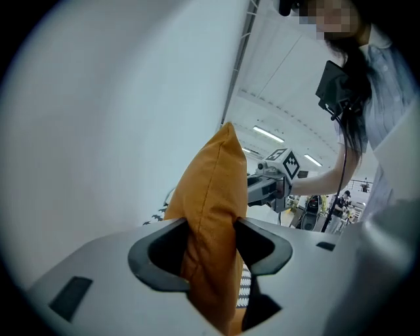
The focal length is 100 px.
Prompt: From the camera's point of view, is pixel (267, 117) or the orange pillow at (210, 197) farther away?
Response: pixel (267, 117)

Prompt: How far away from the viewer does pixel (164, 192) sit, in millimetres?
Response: 498 millimetres

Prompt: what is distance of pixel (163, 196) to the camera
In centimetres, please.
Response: 50.0 centimetres

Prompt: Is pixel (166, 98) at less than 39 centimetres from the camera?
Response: yes

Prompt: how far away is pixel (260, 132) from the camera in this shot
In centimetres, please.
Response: 365.4 centimetres

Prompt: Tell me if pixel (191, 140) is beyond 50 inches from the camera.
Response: no

